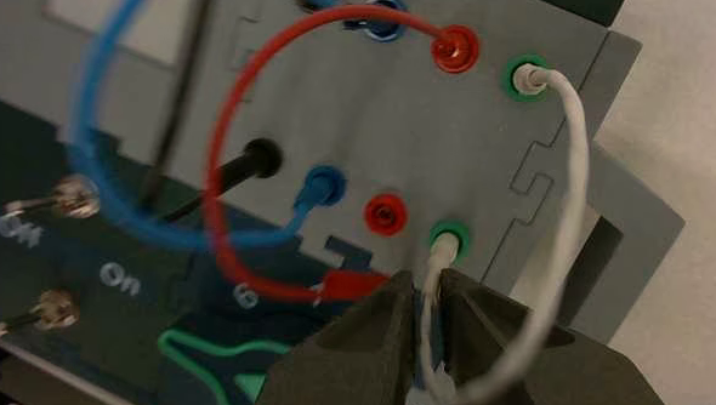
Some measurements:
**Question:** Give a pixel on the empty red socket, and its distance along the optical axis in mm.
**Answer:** column 384, row 215, 163 mm

